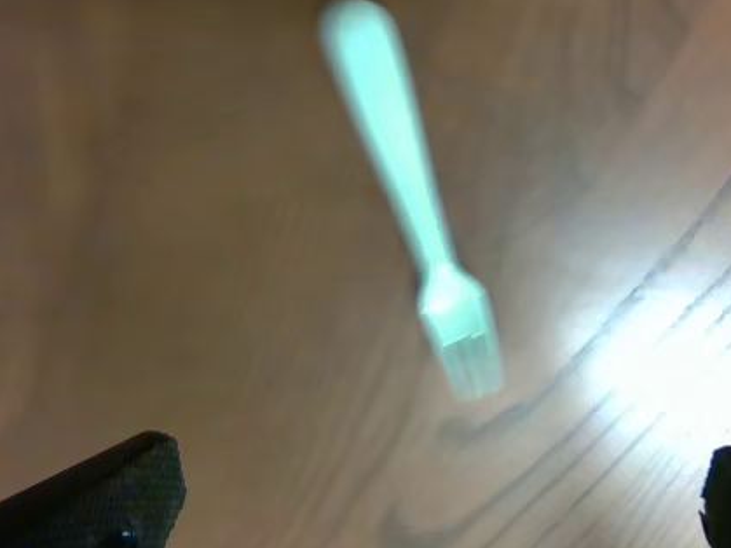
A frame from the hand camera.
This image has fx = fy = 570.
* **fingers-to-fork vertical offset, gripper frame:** Up by 6.6 centimeters
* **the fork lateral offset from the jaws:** Left by 2.8 centimeters
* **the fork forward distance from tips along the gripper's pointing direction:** 13.9 centimeters
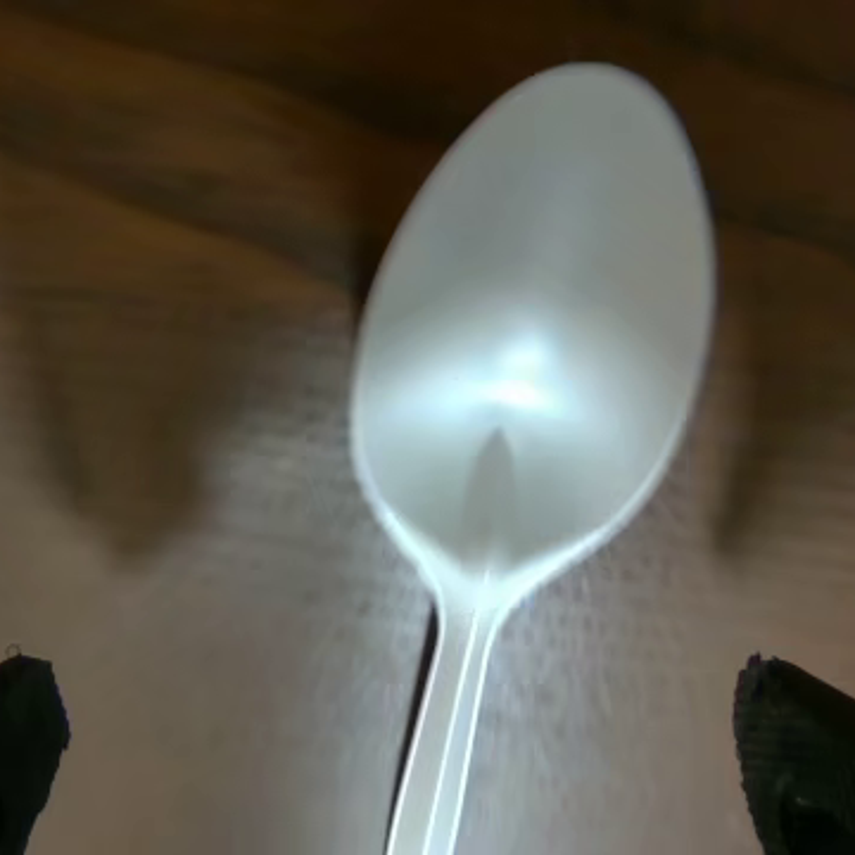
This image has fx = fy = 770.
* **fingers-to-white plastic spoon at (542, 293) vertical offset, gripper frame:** Up by 5.0 centimeters
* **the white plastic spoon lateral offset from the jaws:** Right by 1.7 centimeters
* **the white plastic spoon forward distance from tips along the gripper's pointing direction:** 0.6 centimeters
